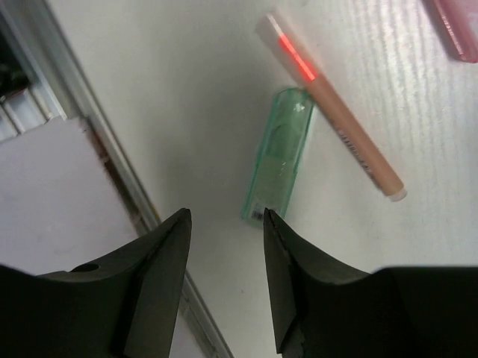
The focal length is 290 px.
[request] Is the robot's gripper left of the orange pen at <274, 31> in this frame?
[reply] yes
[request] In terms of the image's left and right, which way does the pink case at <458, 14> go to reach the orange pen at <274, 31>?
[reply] left
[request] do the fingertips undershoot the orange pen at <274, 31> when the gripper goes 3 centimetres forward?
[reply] yes
